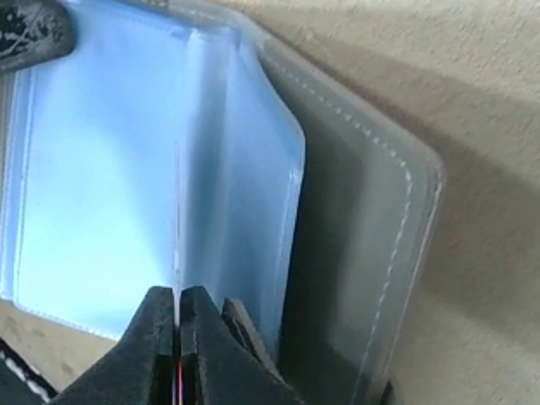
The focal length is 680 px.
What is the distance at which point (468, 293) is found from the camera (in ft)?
0.498

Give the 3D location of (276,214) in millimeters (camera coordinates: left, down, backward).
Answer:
(-1, 3, -146)

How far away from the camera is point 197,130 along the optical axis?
6.36 inches

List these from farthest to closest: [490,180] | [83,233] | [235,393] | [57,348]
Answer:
[57,348] → [83,233] → [490,180] → [235,393]

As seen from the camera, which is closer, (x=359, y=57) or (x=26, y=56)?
(x=359, y=57)

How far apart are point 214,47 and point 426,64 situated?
0.155ft

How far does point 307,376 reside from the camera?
17.5cm

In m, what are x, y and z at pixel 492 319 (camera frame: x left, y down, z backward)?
(-0.047, 0.025, -0.151)

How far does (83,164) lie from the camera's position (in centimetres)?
18.6

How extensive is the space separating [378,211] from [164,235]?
0.060 metres

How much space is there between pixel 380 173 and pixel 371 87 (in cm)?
1.8

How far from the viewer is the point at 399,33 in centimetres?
14.0

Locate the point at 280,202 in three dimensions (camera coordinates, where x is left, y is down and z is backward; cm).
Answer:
(-0.2, 0.0, -14.5)

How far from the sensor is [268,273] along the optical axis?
15.1 cm

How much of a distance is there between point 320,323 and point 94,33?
0.095 meters

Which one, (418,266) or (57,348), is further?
(57,348)

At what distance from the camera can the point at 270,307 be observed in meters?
0.151

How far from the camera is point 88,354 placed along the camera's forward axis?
0.248 meters

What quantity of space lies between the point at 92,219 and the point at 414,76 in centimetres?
9.7

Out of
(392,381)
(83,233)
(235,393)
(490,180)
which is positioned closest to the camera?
(235,393)

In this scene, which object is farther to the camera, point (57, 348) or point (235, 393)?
point (57, 348)

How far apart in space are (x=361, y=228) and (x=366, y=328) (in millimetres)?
24

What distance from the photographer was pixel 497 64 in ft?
0.434
